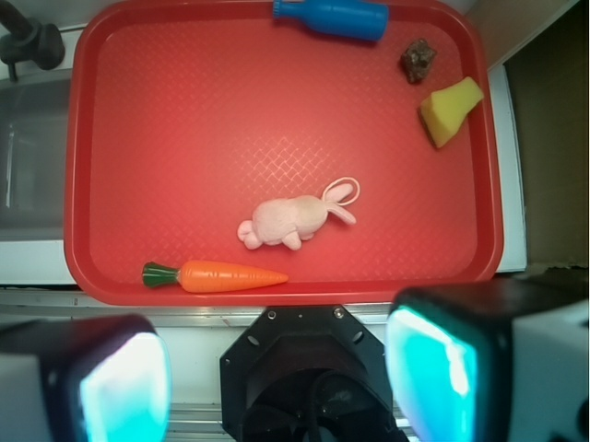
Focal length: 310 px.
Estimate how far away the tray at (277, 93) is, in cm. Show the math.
True size ≈ 40.7 cm
Opposite edges: (67, 152), (496, 152)
Size in pixels = 496 − 67 = 429 px
Depth = focal length × true size / size in pixels = 310 × 40.7 / 429 = 29.4 cm
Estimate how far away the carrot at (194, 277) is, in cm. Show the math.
True size ≈ 12.4 cm
Opposite edges: (142, 277), (287, 277)
Size in pixels = 287 − 142 = 145 px
Depth = focal length × true size / size in pixels = 310 × 12.4 / 145 = 26.5 cm
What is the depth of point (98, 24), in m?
0.286
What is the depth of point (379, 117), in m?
0.294
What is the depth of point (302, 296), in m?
0.266
